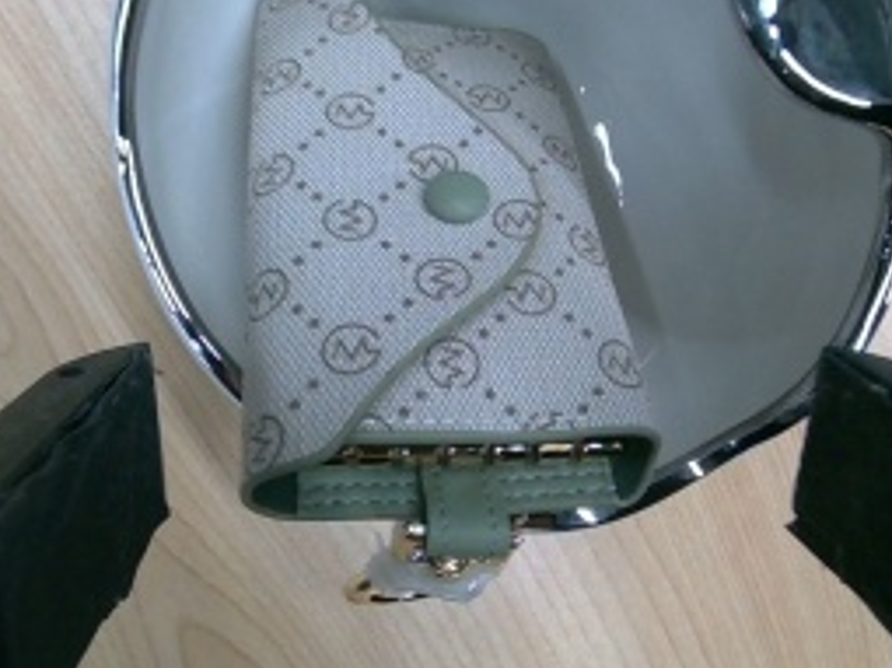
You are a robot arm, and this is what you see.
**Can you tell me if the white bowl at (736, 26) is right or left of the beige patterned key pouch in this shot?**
right

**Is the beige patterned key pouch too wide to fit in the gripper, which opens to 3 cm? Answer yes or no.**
Yes

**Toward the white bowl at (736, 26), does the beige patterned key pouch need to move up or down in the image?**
up

